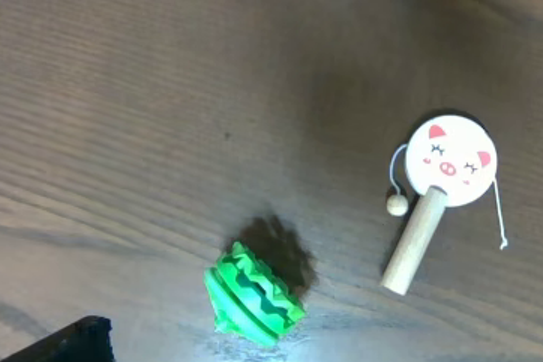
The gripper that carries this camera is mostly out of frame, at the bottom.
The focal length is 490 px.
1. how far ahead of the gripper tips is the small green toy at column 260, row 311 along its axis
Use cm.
10.4 centimetres
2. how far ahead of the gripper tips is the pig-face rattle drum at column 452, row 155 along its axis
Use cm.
17.4 centimetres
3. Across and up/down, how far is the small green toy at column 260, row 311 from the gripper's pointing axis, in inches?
1.4 inches left; 3.4 inches down
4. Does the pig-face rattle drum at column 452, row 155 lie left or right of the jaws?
Right
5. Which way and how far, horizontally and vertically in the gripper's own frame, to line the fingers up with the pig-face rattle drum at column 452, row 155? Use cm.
6.3 centimetres right; 3.8 centimetres down
